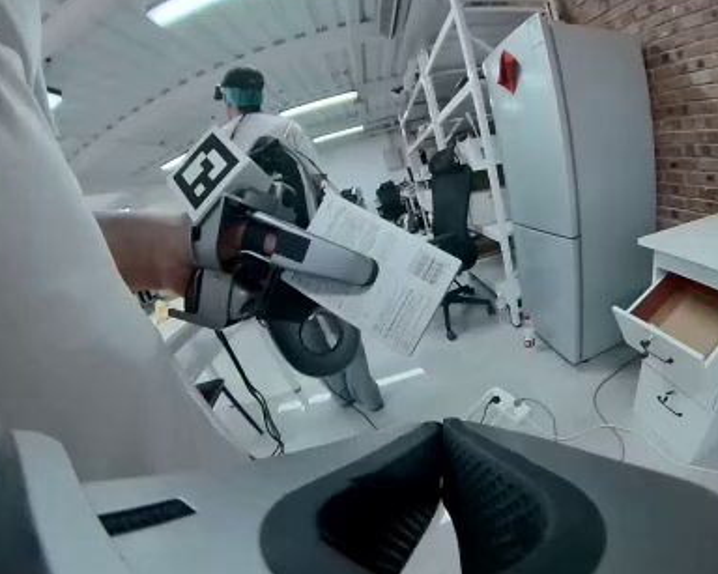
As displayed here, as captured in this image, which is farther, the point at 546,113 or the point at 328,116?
the point at 328,116

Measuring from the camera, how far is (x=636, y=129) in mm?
744

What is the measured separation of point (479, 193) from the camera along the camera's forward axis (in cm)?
179.4

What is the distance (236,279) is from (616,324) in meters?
1.670

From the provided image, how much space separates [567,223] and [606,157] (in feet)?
1.131

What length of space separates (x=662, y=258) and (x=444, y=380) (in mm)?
1267

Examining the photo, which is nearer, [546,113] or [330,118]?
[546,113]

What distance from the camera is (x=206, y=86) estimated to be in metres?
3.399

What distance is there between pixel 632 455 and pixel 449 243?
1.618 meters

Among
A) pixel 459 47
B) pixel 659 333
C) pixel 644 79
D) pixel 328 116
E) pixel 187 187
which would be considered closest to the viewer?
pixel 187 187

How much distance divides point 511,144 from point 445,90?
1.865 meters

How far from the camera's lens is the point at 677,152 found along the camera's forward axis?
2.201ft

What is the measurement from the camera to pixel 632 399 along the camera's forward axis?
83.3 centimetres

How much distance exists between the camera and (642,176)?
2.666 feet

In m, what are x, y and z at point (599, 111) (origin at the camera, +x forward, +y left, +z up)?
(0.745, -0.925, 0.734)

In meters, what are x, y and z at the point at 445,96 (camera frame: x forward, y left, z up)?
(2.590, -0.839, 2.089)

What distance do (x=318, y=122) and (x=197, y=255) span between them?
5.872 meters

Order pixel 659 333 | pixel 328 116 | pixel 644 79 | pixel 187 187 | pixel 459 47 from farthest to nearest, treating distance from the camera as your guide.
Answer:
pixel 328 116
pixel 459 47
pixel 644 79
pixel 659 333
pixel 187 187

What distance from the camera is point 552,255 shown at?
112.1 centimetres

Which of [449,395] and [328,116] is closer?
[449,395]

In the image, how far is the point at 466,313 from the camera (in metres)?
2.098

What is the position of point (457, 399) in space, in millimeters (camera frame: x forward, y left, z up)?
(1368, -493, -603)

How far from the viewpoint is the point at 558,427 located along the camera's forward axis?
0.940m
